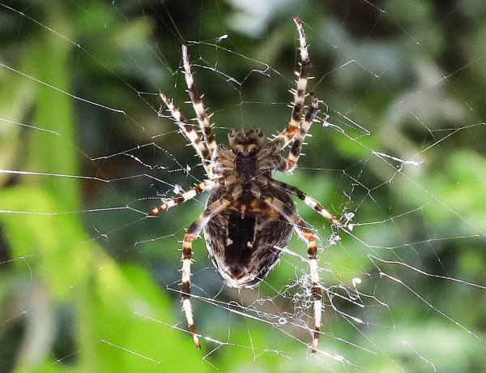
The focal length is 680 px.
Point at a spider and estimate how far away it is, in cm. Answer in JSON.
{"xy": [248, 195], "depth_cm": 5.5}
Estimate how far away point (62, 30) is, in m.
0.066
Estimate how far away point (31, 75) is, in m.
0.066
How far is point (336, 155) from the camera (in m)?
0.073
